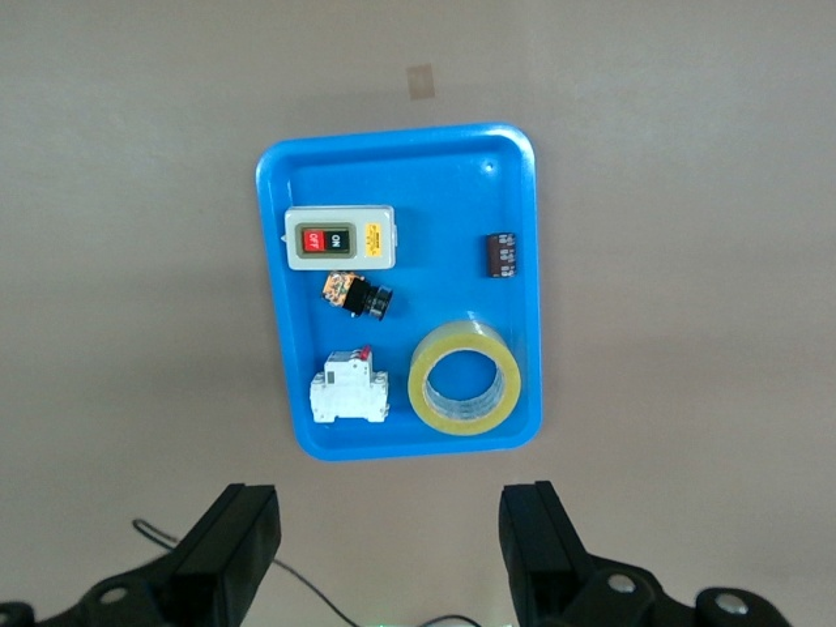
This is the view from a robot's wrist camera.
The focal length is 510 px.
Question: Give me the range from the camera to the blue tray located at (457, 183). Tell me briefly.
Answer: Looks like 50.3 centimeters.

Question: Give me the range from the camera to the tape located at (472, 417). Tell me briefly.
Answer: Looks like 52.6 centimeters.

Question: Hey, how wide's the blue tray located at (457, 183)? Tell me briefly.
Answer: Looks like 26.2 centimeters.

Question: The tape located at (472, 417): how wide? Tell me briefly.
Answer: 10.9 centimeters

